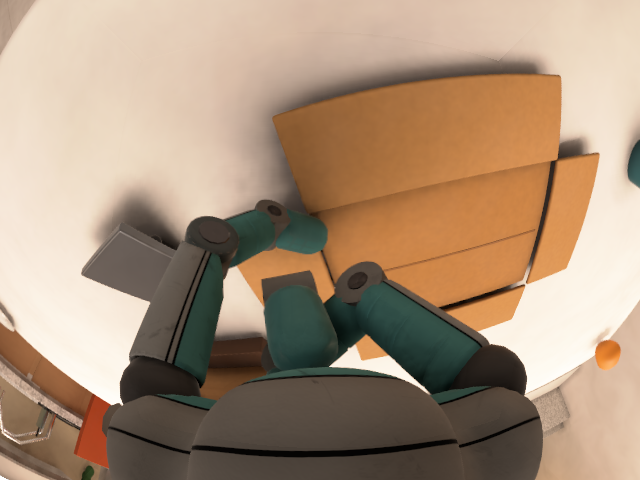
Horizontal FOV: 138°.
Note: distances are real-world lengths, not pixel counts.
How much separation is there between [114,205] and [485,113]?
0.26 m

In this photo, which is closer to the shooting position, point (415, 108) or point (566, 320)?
point (415, 108)

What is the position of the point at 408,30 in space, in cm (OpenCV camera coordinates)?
(4.7, -11.1, 10.4)

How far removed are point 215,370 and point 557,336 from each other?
0.57 meters

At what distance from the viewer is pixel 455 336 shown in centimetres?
6.3

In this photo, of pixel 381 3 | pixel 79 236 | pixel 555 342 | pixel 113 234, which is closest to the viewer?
pixel 381 3

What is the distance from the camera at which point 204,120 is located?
0.436 feet

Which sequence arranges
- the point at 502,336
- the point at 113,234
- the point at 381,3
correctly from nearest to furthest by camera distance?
the point at 381,3
the point at 113,234
the point at 502,336

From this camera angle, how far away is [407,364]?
7.0 cm

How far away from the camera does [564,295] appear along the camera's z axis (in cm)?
25.0

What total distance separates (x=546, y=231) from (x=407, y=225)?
0.423 feet

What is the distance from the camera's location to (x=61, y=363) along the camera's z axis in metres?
0.45

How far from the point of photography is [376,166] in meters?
0.14

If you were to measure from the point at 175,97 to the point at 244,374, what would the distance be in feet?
0.85

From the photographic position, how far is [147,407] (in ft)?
0.13

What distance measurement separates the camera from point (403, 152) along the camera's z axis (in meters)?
0.13

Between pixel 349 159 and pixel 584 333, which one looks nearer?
pixel 349 159

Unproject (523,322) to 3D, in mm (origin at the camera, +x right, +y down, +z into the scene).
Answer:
(280, 113, 276)

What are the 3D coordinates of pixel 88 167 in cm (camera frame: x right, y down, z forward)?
(-17.6, -5.5, 14.2)

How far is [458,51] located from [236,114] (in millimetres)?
132

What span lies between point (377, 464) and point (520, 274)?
259mm

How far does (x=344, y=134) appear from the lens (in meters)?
0.12

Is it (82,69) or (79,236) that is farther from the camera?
(79,236)
